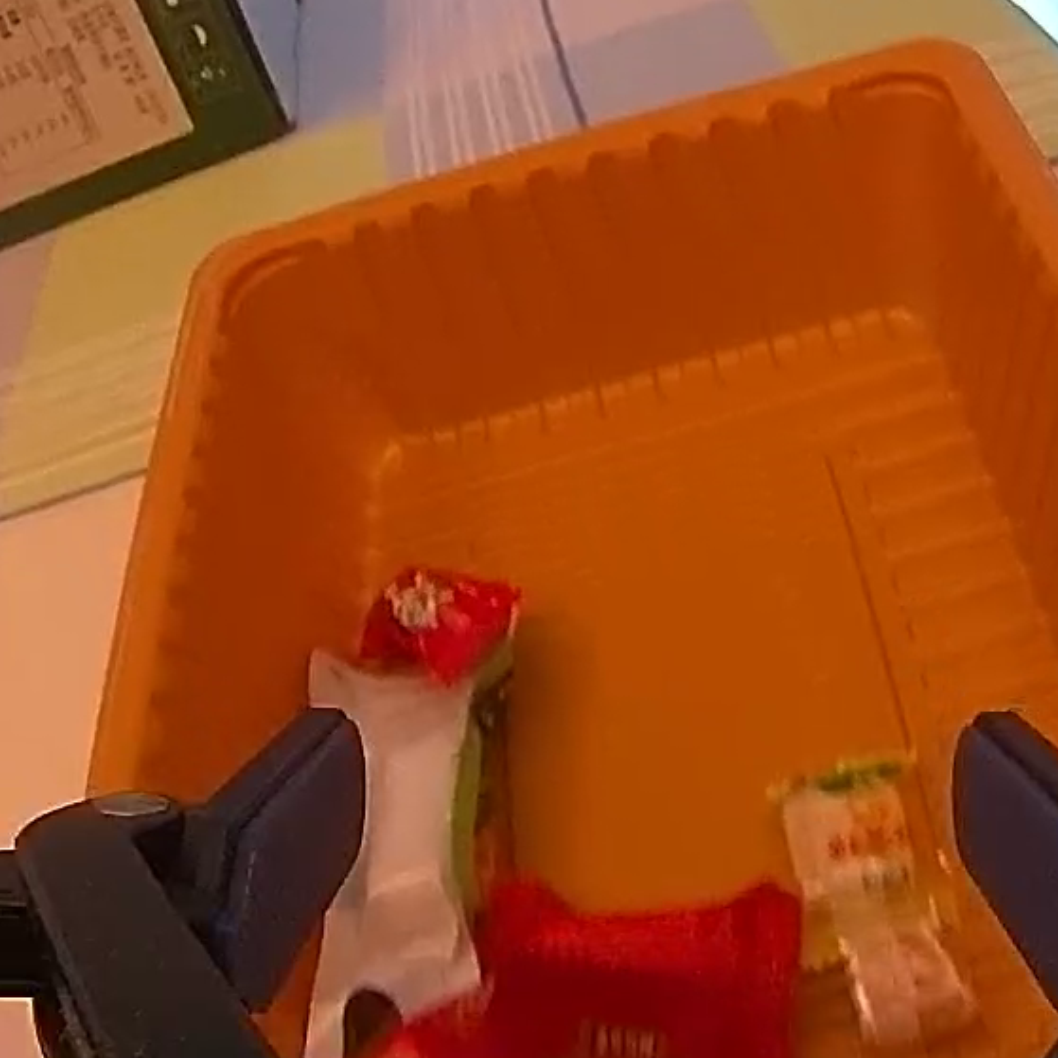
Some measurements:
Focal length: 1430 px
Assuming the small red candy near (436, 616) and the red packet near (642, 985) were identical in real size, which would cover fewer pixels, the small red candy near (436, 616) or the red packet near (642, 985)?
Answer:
the small red candy
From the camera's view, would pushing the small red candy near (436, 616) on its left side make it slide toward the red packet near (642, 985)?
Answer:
yes
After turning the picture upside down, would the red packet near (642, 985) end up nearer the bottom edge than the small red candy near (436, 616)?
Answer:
no
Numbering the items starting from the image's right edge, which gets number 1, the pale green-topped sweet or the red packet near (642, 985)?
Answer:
the pale green-topped sweet
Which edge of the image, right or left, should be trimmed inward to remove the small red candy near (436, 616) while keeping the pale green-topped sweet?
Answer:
left
